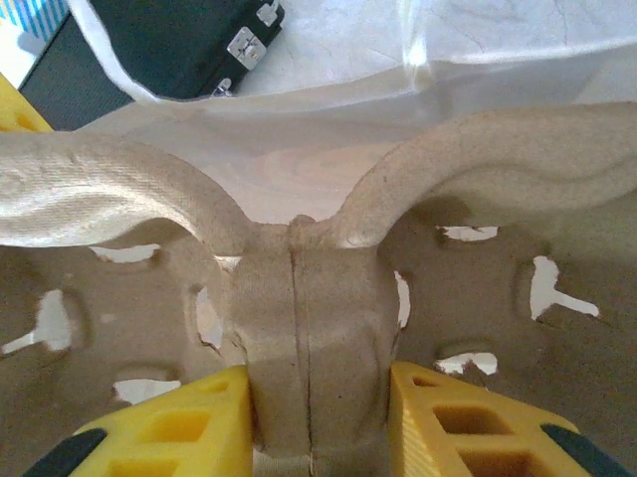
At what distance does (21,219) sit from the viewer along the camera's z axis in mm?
78

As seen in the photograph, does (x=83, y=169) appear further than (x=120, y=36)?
No

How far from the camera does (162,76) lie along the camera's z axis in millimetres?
358

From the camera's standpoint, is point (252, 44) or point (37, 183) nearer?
point (37, 183)

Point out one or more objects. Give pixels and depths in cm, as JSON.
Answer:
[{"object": "pulp cup carrier", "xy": [311, 299], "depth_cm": 7.8}]

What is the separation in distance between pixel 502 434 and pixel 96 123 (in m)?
0.434

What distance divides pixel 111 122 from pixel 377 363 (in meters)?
0.389

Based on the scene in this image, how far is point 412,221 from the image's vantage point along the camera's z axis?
0.340 ft

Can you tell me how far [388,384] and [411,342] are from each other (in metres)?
0.034

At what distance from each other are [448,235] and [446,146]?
4.3cm

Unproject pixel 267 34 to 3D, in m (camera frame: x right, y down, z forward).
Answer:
(-0.045, -0.197, 0.372)

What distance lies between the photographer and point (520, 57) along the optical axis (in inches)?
12.40

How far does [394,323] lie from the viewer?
0.293 ft

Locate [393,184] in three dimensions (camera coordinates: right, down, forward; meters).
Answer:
(0.015, -0.010, 0.073)

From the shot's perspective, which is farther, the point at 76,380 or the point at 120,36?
the point at 120,36

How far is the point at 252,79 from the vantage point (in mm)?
407

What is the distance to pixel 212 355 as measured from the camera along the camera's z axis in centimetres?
11.7

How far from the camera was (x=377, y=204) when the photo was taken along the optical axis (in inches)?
2.91
